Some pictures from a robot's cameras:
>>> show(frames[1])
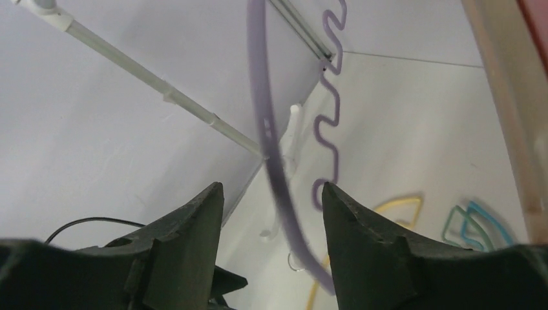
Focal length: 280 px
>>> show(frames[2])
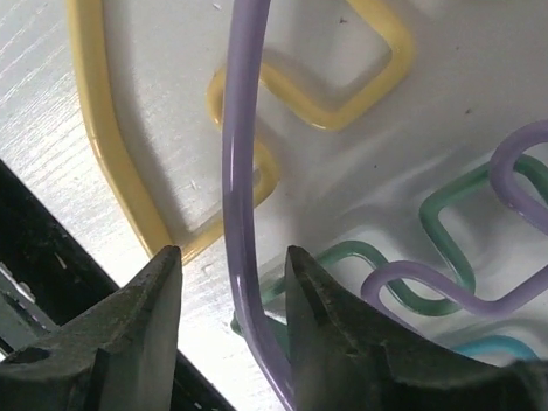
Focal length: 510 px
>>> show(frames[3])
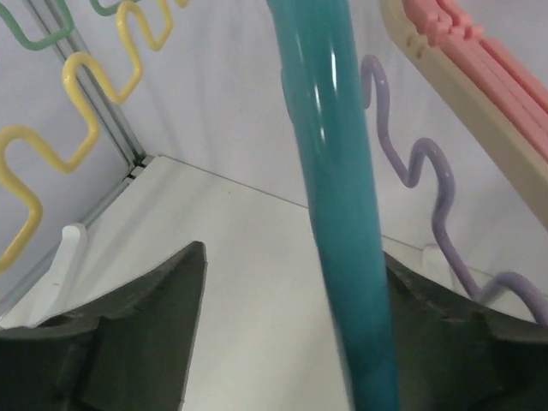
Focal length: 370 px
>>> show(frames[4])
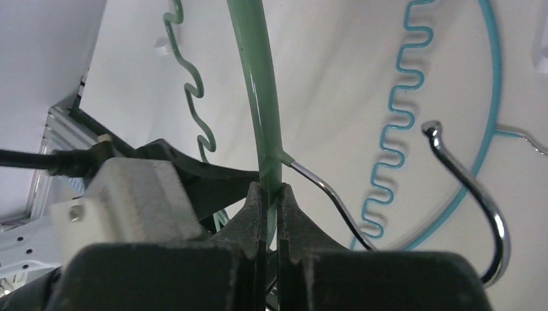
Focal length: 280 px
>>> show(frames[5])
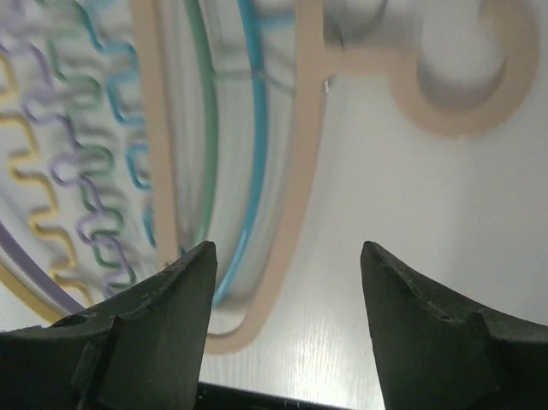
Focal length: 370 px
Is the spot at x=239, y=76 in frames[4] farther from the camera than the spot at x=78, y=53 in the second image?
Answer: Yes.
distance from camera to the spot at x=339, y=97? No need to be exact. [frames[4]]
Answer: Roughly 36 cm.
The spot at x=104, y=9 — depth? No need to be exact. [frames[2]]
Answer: Roughly 13 cm.
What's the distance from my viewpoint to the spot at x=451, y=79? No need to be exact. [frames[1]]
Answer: Roughly 53 cm.
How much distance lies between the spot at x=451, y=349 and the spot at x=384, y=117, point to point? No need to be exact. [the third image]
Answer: Roughly 33 cm.
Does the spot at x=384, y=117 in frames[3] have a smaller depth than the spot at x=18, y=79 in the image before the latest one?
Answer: Yes.
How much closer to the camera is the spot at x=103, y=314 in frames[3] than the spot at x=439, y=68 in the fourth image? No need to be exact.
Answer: 24 cm.
